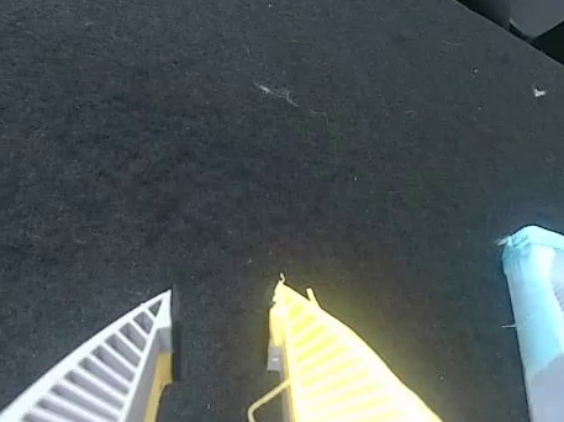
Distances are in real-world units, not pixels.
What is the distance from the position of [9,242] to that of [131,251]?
0.047 m

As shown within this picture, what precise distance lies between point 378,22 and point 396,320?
8.99 inches

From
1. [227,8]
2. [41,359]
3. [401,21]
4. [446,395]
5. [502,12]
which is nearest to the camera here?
[41,359]

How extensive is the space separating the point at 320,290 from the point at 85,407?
0.531 ft

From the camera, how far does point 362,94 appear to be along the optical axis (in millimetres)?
337

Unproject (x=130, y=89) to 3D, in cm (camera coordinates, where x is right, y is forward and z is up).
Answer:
(-7.7, 28.0, 6.1)

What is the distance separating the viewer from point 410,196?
0.974 feet

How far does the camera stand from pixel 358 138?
312 mm

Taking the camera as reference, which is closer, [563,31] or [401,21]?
[401,21]

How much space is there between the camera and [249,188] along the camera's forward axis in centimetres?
26.6

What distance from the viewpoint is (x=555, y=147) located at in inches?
14.41

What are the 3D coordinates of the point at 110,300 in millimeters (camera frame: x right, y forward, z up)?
(-65, 209, -34)

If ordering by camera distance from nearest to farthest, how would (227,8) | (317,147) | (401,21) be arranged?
1. (317,147)
2. (227,8)
3. (401,21)

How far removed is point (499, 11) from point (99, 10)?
0.489 m

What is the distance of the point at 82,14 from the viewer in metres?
0.303

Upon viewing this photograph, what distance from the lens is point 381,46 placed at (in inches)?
14.81

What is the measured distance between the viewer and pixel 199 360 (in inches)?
8.13

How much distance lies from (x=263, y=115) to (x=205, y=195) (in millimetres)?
68

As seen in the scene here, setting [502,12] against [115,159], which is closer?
[115,159]

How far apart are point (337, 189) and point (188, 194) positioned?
77mm

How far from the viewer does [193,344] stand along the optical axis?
0.688 feet

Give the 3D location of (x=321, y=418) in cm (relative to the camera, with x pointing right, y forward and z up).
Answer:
(0.6, 9.3, -3.4)

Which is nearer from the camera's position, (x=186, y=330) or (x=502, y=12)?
(x=186, y=330)
